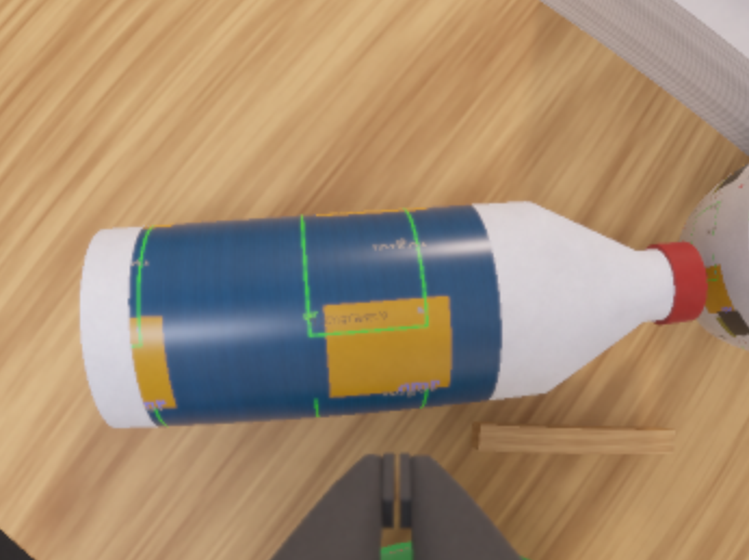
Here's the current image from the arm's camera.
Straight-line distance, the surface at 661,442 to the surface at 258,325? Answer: About 166 mm
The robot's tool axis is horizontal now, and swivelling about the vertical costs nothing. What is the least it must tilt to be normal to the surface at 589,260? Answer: About 57°
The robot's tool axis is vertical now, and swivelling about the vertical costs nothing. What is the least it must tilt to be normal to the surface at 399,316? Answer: About 6°
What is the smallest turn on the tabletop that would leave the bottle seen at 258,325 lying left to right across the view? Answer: About 5°
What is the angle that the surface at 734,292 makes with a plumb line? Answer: About 1°
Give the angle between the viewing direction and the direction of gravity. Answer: About 8°
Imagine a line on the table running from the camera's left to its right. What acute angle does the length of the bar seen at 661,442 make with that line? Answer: About 5°
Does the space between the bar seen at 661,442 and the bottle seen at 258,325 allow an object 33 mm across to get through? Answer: No
